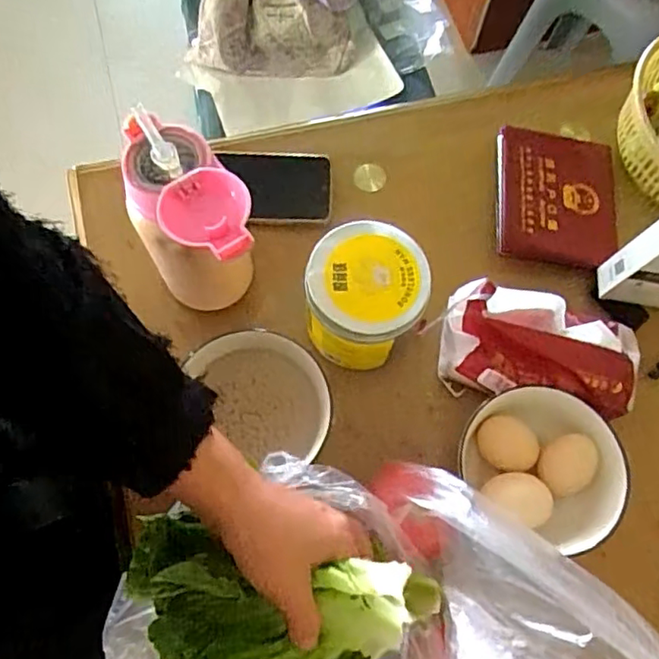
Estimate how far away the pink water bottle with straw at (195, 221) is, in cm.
45.8
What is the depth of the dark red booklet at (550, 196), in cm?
58.3
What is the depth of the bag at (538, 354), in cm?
49.5
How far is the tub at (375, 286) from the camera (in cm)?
50.3
